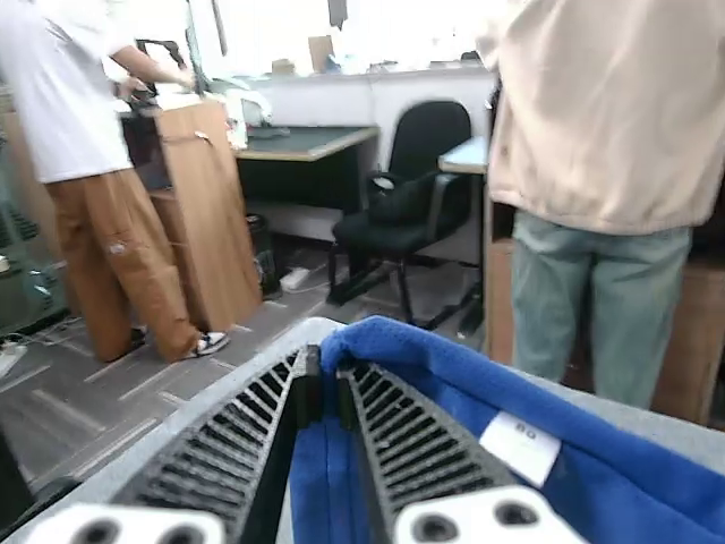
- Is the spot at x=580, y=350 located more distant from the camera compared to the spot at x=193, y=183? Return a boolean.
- false
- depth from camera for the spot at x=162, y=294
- 1.81 metres
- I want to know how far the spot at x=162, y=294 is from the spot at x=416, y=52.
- 1.37 metres
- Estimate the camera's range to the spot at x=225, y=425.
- 0.10 metres
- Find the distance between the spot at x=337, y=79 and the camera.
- 2.23 metres
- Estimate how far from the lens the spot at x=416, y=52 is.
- 2.10 metres
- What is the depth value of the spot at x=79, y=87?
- 1.54 metres
